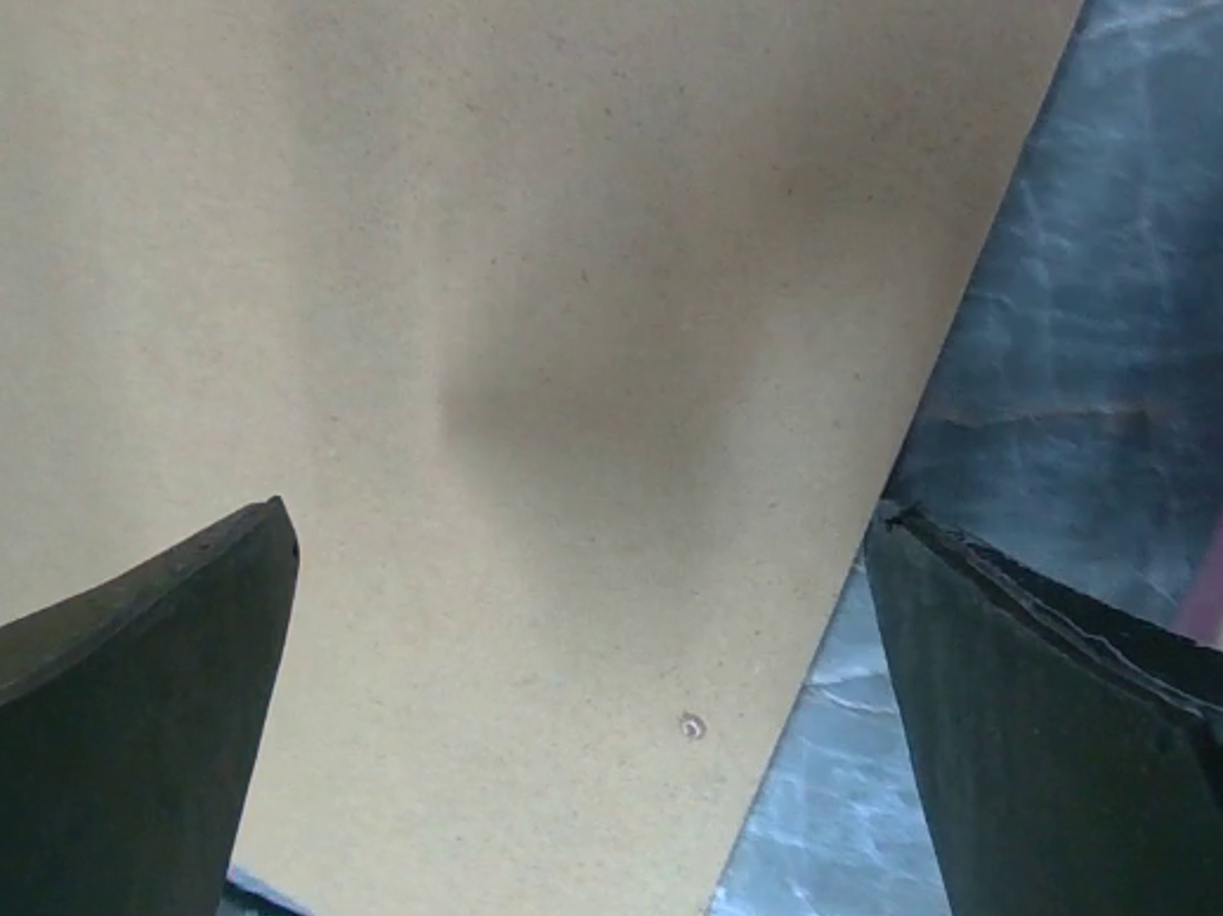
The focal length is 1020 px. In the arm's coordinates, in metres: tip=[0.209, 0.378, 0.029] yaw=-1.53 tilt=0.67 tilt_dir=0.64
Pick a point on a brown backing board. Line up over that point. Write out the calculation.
Brown backing board: pixel (404, 182)
Spot straight below the gripper: (634, 470)
Offset right in the picture ≈ -0.041 m
Offset up in the picture ≈ 0.045 m
Picture right, in the arm's axes = (cos(yaw), sin(yaw)) = (cos(-1.53), sin(-1.53)) = (0.041, -0.999)
Picture up, in the arm's axes = (-sin(yaw), cos(yaw)) = (0.999, 0.041)
Move = offset right · picture right + offset up · picture up = -0.041 · (0.041, -0.999) + 0.045 · (0.999, 0.041) = (0.043, 0.043) m
Goal = tip + move = (0.209, 0.378) + (0.043, 0.043) = (0.252, 0.421) m
Distance to move = √(0.043² + 0.043²) = 0.061 m
Already lined up (within 0.02 m)? 0.061 ≥ 0.02, so no
